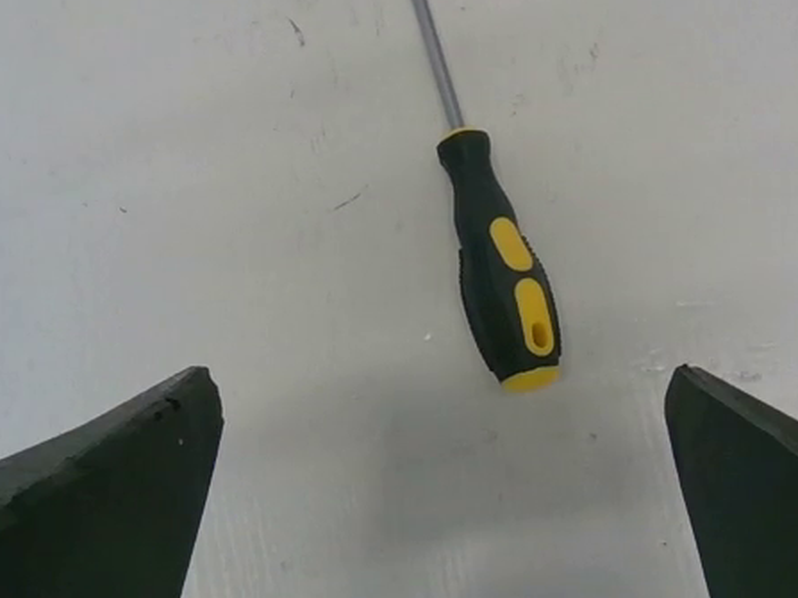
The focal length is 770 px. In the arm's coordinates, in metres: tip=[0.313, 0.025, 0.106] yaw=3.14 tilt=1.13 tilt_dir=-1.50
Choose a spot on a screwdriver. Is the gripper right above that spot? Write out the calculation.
Screwdriver: at (502, 277)
Where the gripper would land: (495, 421)
Gap right in the image ≈ 0.006 m
Gap up in the image ≈ 0.039 m
Image right, in the arm's axes = (cos(yaw), sin(yaw)) = (cos(3.14), sin(3.14)) = (-1.000, 0.002)
Image up, in the arm's axes = (-sin(yaw), cos(yaw)) = (-0.002, -1.000)
Move = gap right * image right + gap up * image up = 0.006 * (-1.000, 0.002) + 0.039 * (-0.002, -1.000) = (-0.006, -0.039) m
Goal = tip + move = (0.313, 0.025) + (-0.006, -0.039) = (0.307, -0.014) m
Distance to move = sqrt((-0.006)^2 + (-0.039)^2) = 0.039 m
Lined up (within 0.02 m)? 0.039 >= 0.02, so no
